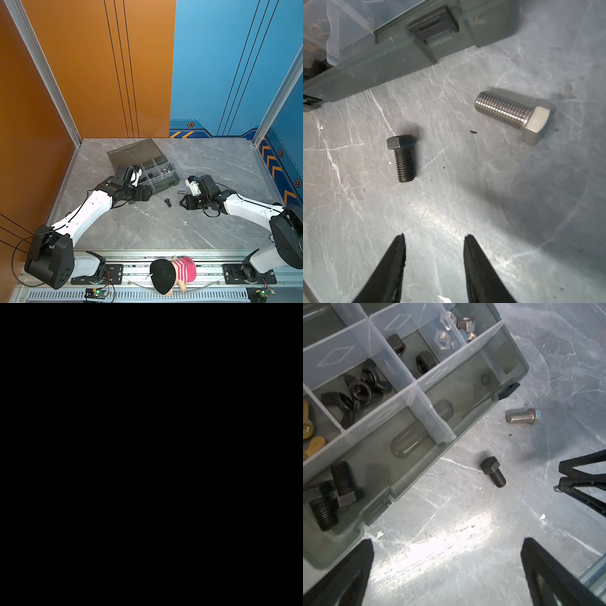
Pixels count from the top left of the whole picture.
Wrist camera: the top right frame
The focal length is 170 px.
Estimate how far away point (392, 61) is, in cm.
14.3
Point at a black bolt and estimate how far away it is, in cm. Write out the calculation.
Pixel: (403, 158)
Opposite edges: (401, 135), (407, 182)
Size in the image = √((407 − 401)² + (182 − 135)²) = 47 px
True size ≈ 4.0 cm
Distance = focal length × true size ÷ size in the image = 170 × 4.0 ÷ 47 = 14.5 cm
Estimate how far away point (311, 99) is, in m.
0.209
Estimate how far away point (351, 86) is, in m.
0.184
